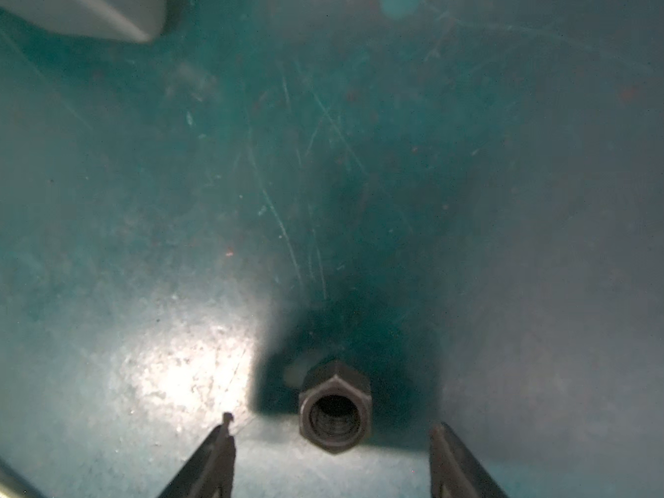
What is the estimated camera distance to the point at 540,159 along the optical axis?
0.310ft

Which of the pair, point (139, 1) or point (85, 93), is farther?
point (85, 93)

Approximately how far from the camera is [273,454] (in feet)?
0.364

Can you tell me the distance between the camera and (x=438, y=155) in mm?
96

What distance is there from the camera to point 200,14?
9.3 centimetres

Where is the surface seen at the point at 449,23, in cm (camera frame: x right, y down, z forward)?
(3.2, -5.7, 9.1)

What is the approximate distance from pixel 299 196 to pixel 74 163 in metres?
0.070

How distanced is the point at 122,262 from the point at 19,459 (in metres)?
0.080

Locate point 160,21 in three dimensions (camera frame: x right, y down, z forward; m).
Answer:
(-0.044, -0.054, 0.084)

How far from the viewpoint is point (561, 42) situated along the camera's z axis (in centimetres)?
9.0

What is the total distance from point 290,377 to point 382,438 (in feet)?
0.117

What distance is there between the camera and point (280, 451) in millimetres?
111

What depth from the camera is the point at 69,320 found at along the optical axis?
10.8cm

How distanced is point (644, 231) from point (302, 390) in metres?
0.109

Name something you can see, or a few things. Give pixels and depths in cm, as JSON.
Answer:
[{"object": "black nut", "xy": [334, 413], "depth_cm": 10.6}]

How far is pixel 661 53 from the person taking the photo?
9.0cm

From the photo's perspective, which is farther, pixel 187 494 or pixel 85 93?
pixel 85 93

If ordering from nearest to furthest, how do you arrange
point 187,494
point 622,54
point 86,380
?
1. point 187,494
2. point 622,54
3. point 86,380
